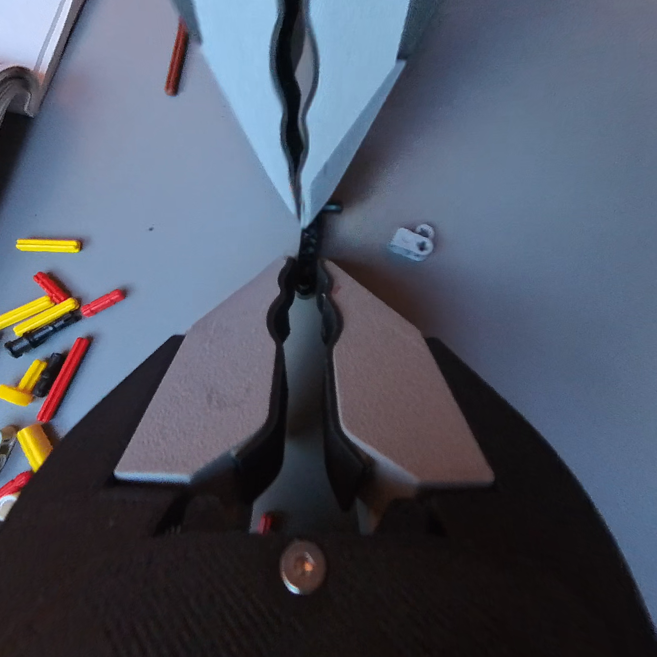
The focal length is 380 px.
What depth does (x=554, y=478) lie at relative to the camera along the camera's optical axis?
0.226 feet

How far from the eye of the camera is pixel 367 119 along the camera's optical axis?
112mm

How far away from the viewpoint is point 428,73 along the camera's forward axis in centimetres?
17.0

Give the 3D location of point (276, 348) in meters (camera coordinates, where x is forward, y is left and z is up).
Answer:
(0.093, 0.013, -0.004)

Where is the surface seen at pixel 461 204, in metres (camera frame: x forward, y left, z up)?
(0.162, -0.056, 0.053)

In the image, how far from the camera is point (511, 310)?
15.6cm

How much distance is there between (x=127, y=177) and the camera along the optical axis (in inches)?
5.99

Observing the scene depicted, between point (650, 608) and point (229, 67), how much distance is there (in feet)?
0.72

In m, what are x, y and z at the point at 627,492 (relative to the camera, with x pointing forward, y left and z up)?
(0.149, -0.106, -0.058)

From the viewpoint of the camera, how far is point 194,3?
0.304 feet

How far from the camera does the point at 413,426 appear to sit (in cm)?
7.6

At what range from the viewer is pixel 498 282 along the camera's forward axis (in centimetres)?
15.8

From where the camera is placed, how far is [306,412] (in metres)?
0.14

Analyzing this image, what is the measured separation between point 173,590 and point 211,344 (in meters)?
0.05

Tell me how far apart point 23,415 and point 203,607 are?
0.13 meters

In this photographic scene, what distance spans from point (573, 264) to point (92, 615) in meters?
0.18

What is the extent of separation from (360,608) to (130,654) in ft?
0.09

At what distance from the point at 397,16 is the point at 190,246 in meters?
0.10
